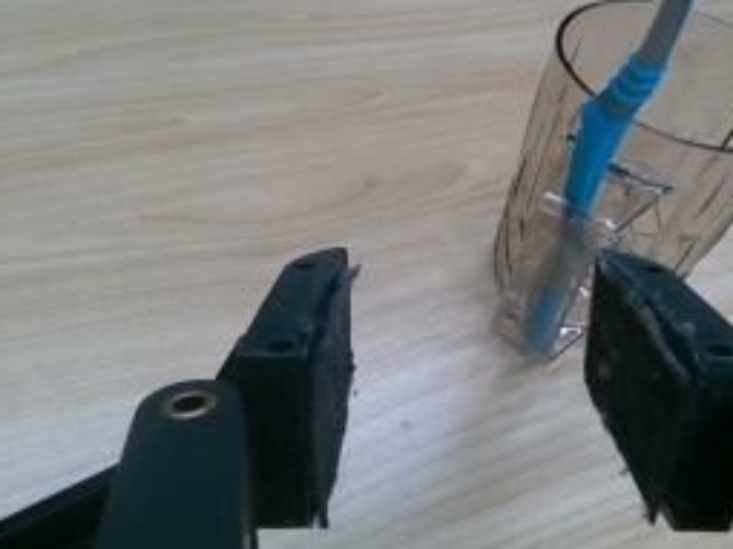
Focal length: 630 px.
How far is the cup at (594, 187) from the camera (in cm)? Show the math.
Physical span ~ 12.4 cm
Edge pixels: (494, 313), (726, 24)
Span in pixels = sqrt((726 - 494)**2 + (313 - 24)**2) = 371 px
Depth = focal length * physical span / span in pixels = 630 * 12.4 / 371 = 21.1 cm
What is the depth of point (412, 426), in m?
0.209
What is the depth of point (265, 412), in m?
0.075
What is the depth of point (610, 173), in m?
0.170
